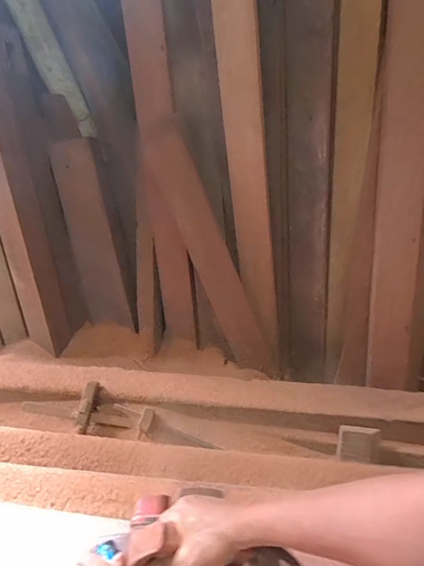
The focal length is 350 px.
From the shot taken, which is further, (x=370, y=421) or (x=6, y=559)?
(x=370, y=421)

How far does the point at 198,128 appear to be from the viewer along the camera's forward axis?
0.91 m

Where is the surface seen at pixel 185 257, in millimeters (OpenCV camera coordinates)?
(-80, -78, 1054)

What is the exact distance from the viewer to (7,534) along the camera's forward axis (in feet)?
1.99

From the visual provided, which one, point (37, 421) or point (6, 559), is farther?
point (37, 421)

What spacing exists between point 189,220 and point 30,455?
713 mm

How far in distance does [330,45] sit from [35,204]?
91.0 cm

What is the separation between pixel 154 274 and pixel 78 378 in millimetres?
390

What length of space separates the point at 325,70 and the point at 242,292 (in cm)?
61.2

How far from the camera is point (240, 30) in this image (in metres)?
0.78

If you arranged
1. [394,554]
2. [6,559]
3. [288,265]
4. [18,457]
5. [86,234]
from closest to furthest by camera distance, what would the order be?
[394,554], [6,559], [18,457], [288,265], [86,234]

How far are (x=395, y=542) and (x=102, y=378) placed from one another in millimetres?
820

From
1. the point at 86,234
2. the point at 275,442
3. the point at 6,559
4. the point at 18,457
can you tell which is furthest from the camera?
the point at 86,234

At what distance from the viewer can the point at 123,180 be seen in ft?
4.18

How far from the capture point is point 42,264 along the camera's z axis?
3.712 ft

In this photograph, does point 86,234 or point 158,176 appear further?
point 86,234

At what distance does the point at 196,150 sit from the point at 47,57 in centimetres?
67.3

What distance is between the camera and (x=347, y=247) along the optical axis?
101.5 centimetres

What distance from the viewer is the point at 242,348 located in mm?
1138

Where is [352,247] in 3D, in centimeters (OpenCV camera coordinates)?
(41.0, -10.4, 101.5)

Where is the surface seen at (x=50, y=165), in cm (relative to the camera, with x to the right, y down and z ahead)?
(-49.0, -35.6, 105.3)

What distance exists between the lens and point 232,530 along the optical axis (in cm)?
40.4

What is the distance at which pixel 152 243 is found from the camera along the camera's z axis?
1.12 m
